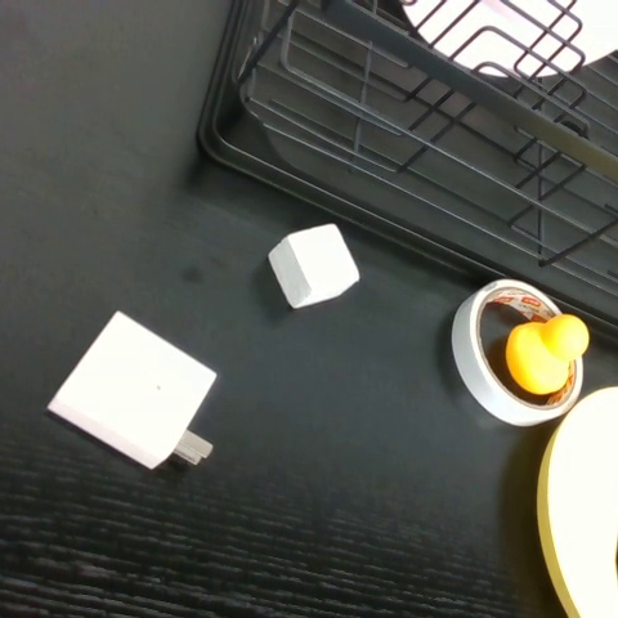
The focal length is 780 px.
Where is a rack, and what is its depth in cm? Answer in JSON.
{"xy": [560, 180], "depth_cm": 60.9}
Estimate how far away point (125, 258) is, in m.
0.395
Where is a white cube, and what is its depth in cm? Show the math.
Position in the image: (314, 267)
Edges: (278, 281), (347, 250)
Apparent size = sqrt((347 - 278)^2 + (281 - 250)^2) = 76 px
Actual size ≈ 4.3 cm
Distance = focal length * actual size / apparent size = 780 * 4.3 / 76 = 44.1 cm
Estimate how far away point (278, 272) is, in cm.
43.6
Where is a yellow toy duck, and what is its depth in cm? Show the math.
Position in the image: (543, 348)
Edges: (507, 365), (586, 346)
Apparent size = sqrt((586 - 507)^2 + (365 - 346)^2) = 81 px
Actual size ≈ 5.0 cm
Distance = focal length * actual size / apparent size = 780 * 5.0 / 81 = 48.1 cm
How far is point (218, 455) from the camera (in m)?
0.376
